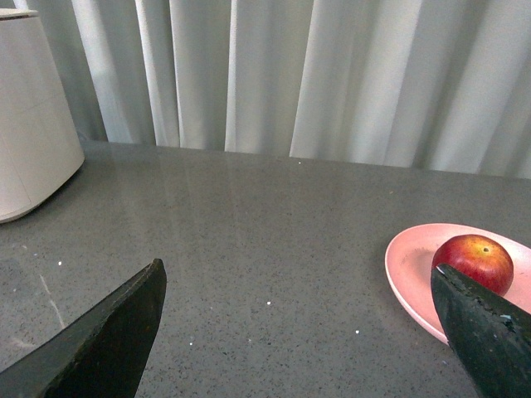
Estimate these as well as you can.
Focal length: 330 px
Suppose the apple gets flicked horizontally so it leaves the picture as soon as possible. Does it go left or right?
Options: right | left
right
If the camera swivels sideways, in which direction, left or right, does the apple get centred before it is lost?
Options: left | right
right
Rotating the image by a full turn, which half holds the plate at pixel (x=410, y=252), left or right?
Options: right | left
right
